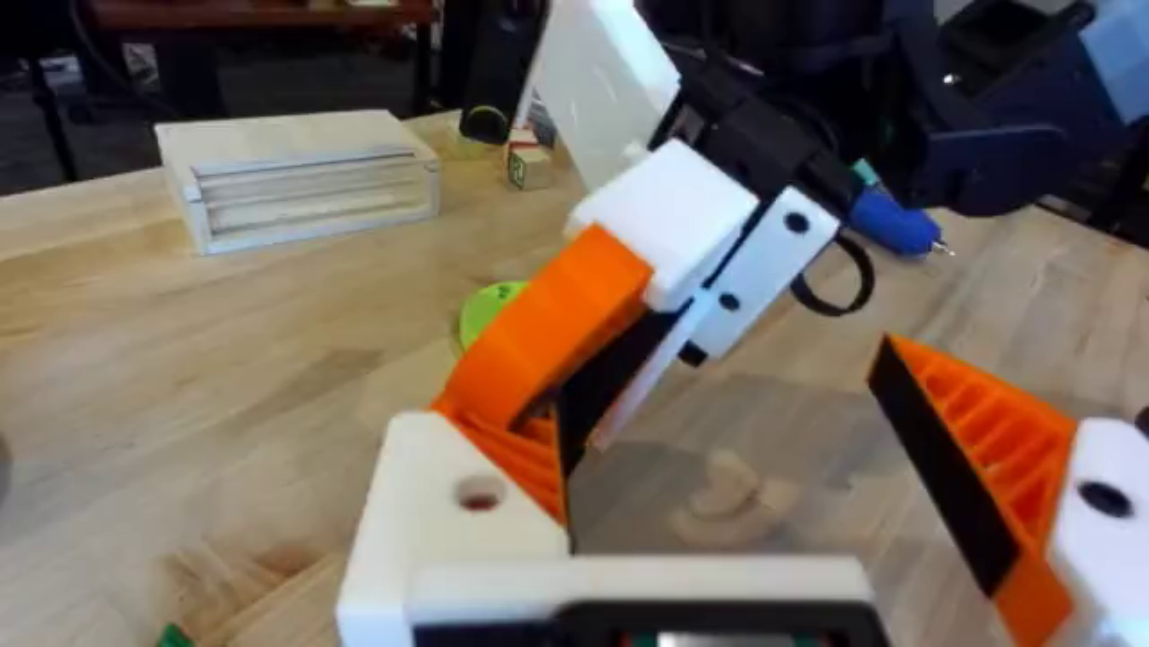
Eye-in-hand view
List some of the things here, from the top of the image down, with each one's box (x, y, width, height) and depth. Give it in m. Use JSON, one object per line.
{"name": "white wooden box", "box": [156, 110, 284, 143], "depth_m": 0.474}
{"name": "beige wooden piece", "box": [508, 147, 47, 44], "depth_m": 0.614}
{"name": "beige wooden piece", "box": [0, 151, 1149, 496], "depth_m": 0.339}
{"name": "blue pen", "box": [847, 187, 106, 70], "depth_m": 0.644}
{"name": "small green object", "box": [460, 282, 68, 68], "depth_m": 0.441}

